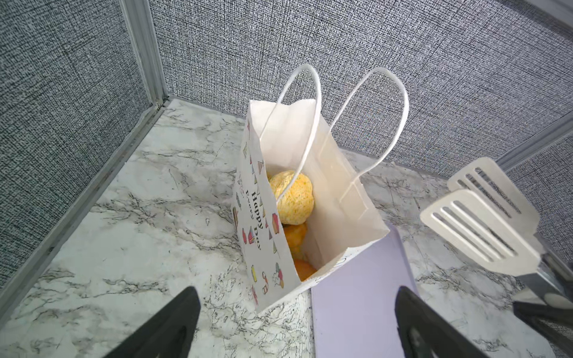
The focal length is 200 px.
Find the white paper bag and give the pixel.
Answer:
[309, 139]

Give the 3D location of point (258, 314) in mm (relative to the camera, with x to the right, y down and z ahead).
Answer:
(-67, 223, 362)

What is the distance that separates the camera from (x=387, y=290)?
455 mm

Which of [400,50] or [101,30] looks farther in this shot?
[400,50]

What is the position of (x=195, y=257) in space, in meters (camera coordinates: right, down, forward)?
(-0.193, 0.135, 0.385)

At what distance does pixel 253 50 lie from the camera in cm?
52.9

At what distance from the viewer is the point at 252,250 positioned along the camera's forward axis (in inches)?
11.85

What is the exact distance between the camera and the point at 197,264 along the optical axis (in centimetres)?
38.0

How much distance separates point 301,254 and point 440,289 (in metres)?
0.397

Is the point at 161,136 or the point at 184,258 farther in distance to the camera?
the point at 161,136

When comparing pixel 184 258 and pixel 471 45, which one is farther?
pixel 471 45

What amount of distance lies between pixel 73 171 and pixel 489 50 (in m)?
0.987

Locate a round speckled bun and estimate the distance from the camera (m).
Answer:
(295, 198), 0.305 m

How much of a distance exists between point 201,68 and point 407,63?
568 millimetres

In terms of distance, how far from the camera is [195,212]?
1.417 ft

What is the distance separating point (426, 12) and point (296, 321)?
0.677 m

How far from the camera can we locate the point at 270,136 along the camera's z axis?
0.319m

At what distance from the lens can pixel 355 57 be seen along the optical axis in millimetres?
530

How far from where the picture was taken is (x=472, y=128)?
663 mm
